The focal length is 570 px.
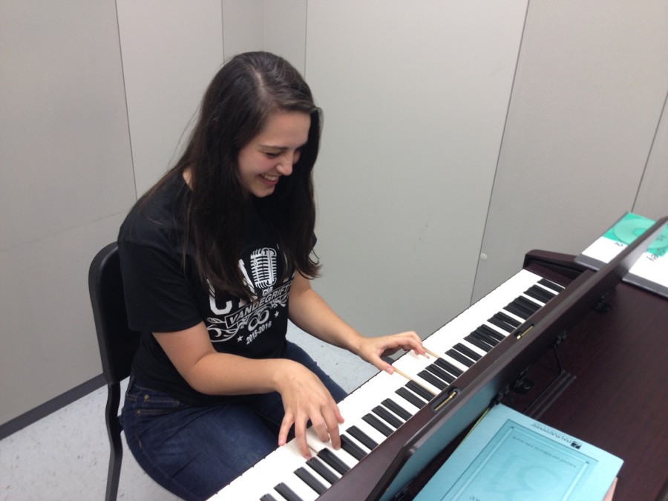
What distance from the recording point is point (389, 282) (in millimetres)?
2135

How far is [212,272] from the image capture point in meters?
1.07

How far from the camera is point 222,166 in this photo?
105cm

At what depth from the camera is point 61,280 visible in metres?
1.81

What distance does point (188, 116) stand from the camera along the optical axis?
2021 millimetres

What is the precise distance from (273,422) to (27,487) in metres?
0.95

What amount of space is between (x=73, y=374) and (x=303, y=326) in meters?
1.03

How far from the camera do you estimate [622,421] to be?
0.98m

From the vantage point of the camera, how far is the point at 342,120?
2031 millimetres

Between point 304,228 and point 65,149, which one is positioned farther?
point 65,149

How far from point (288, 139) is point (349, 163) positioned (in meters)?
1.04

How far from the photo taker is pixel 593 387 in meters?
1.06

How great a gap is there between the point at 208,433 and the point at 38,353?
988 millimetres

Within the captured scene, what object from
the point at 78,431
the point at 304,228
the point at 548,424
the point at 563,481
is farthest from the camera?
the point at 78,431

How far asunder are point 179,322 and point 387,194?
3.65 ft

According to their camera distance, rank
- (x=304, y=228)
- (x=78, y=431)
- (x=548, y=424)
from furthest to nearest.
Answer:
(x=78, y=431) > (x=304, y=228) > (x=548, y=424)

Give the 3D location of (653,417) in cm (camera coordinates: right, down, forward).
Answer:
(55, 29, 99)

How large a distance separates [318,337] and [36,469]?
1.05 metres

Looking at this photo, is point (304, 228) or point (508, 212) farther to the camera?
point (508, 212)

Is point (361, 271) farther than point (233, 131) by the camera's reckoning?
Yes

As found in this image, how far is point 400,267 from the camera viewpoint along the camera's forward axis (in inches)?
81.8

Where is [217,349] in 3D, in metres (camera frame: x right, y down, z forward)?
(-0.24, 0.20, 1.19)

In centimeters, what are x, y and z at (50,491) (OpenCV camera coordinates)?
(-83, 71, 168)
